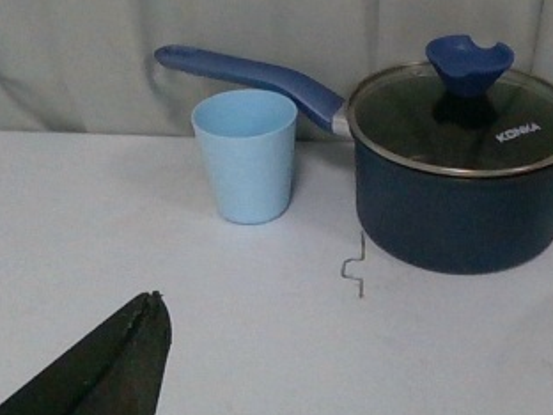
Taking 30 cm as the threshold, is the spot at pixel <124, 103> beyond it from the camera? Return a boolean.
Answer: True
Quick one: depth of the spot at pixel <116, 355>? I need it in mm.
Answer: Approximately 89 mm
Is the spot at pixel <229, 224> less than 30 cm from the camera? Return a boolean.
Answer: False
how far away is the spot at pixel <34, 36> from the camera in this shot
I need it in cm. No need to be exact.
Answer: Approximately 62 cm
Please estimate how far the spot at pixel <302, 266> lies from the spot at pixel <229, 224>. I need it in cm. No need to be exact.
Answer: Approximately 8 cm
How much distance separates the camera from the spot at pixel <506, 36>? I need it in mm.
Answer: Approximately 540 mm
